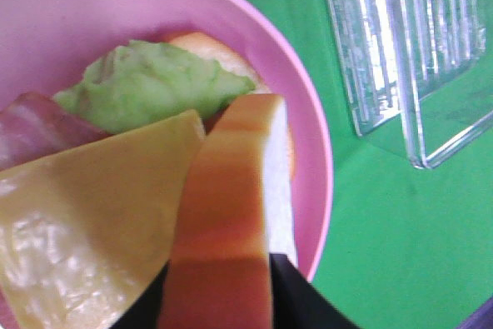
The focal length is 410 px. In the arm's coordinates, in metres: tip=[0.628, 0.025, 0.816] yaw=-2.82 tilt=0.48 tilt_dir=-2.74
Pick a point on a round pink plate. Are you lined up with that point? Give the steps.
Round pink plate: at (25, 42)
Spot straight below the gripper: (174, 229)
Error right in the picture ≈ -0.040 m
Error up in the picture ≈ 0.065 m
Picture right, in the arm's axes = (cos(yaw), sin(yaw)) = (cos(-2.82), sin(-2.82)) = (-0.949, -0.316)
Picture up, in the arm's axes = (-sin(yaw), cos(yaw)) = (0.316, -0.949)
Move = error right · picture right + error up · picture up = -0.040 · (-0.949, -0.316) + 0.065 · (0.316, -0.949) = (0.058, -0.049) m
Target = tip + move = (0.628, 0.025) + (0.058, -0.049) = (0.686, -0.024) m
Distance to move = √(0.058² + (-0.049)²) = 0.076 m
Lined up (within 0.02 m)? 0.076 ≥ 0.02, so no
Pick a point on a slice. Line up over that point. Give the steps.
Slice: at (214, 319)
Spot straight below the gripper: (174, 229)
Error right in the picture ≈ -0.023 m (measured in the arm's xy plane; from this camera angle, the point appears right of the landing spot)
Error up in the picture ≈ 0.022 m (measured in the arm's xy plane; from this camera angle, the point appears below the landing spot)
Picture right, in the arm's axes = (cos(yaw), sin(yaw)) = (cos(-2.82), sin(-2.82)) = (-0.949, -0.316)
Picture up, in the arm's axes = (-sin(yaw), cos(yaw)) = (0.316, -0.949)
Move = error right · picture right + error up · picture up = -0.023 · (-0.949, -0.316) + 0.022 · (0.316, -0.949) = (0.029, -0.014) m
Target = tip + move = (0.628, 0.025) + (0.029, -0.014) = (0.657, 0.011) m
Distance to move = √(0.029² + (-0.014)²) = 0.032 m
Lined up before the move (within 0.02 m)? 0.032 ≥ 0.02, so no
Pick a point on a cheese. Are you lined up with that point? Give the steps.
Cheese: at (75, 222)
Spot straight below the gripper: (174, 229)
Error right in the picture ≈ -0.034 m
Error up in the picture ≈ 0.007 m
Picture right, in the arm's axes = (cos(yaw), sin(yaw)) = (cos(-2.82), sin(-2.82)) = (-0.949, -0.316)
Picture up, in the arm's axes = (-sin(yaw), cos(yaw)) = (0.316, -0.949)
Move = error right · picture right + error up · picture up = -0.034 · (-0.949, -0.316) + 0.007 · (0.316, -0.949) = (0.034, 0.004) m
Target = tip + move = (0.628, 0.025) + (0.034, 0.004) = (0.662, 0.029) m
Distance to move = √(0.034² + 0.004²) = 0.034 m
Lined up (within 0.02 m)? 0.034 ≥ 0.02, so no
